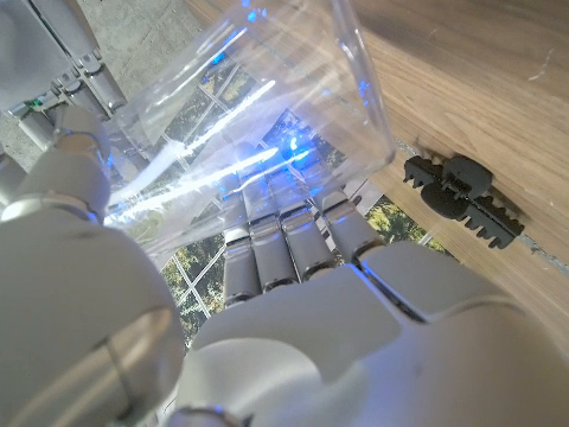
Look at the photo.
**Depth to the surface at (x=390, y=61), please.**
22.0 cm

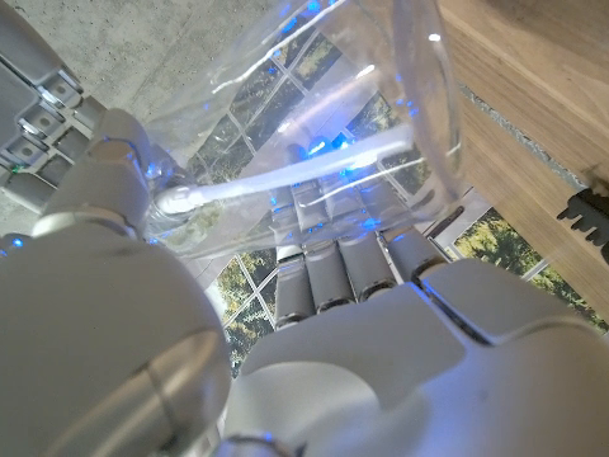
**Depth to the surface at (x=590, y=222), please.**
19.0 cm

